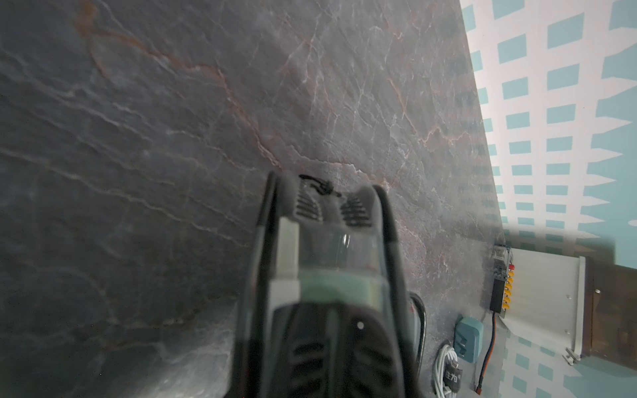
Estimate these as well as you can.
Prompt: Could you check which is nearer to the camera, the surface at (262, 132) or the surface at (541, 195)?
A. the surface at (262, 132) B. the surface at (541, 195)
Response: A

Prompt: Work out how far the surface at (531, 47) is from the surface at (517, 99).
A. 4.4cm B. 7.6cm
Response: B

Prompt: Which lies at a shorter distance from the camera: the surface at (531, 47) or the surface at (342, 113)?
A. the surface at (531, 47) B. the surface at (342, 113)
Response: B

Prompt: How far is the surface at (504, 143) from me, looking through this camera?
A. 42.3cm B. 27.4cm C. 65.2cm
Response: A

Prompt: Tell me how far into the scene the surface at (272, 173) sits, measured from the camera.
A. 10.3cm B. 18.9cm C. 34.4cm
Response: A

